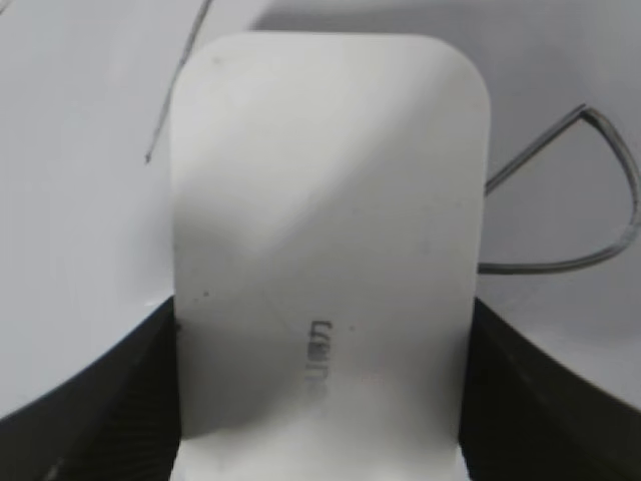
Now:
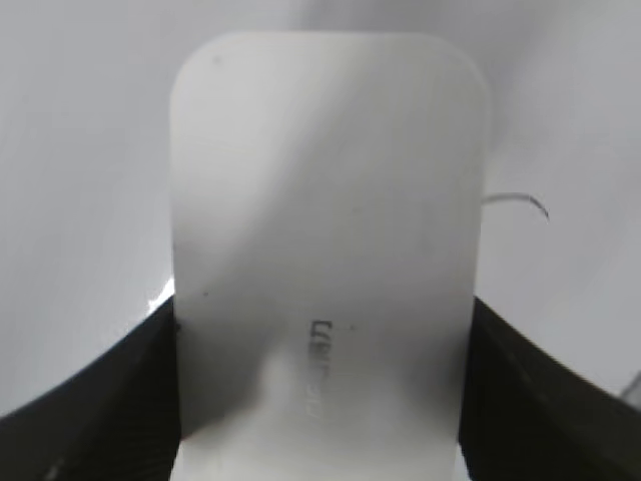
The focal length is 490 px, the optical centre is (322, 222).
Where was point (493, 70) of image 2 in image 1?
out of view
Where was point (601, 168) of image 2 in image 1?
out of view
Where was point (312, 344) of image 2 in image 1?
moved
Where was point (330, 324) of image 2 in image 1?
moved
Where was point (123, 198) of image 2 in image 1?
hidden
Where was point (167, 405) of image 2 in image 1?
on the gripper
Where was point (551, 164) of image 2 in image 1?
out of view
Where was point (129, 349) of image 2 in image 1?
on the gripper
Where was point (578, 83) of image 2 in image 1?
out of view
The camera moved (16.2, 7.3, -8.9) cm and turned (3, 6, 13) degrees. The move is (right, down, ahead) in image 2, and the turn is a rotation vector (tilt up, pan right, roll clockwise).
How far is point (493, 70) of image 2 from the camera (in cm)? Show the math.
Same point in image 1: out of view, so can't triangulate
Depth ≈ 24.1 cm
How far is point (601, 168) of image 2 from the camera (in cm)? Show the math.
Same point in image 1: out of view, so can't triangulate
Depth ≈ 25.2 cm
